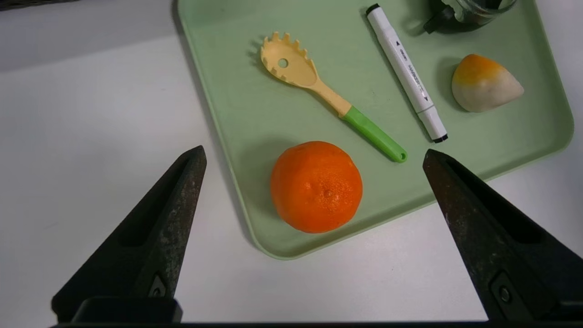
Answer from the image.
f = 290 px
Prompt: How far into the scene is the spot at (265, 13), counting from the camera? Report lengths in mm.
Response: 281 mm

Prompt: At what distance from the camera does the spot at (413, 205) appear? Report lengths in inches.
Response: 11.7 in

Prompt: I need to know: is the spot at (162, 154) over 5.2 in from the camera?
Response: yes

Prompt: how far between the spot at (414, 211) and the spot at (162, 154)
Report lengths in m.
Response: 0.247 m

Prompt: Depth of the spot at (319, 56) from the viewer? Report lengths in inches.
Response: 11.3 in

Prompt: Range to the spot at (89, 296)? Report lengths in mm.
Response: 62 mm

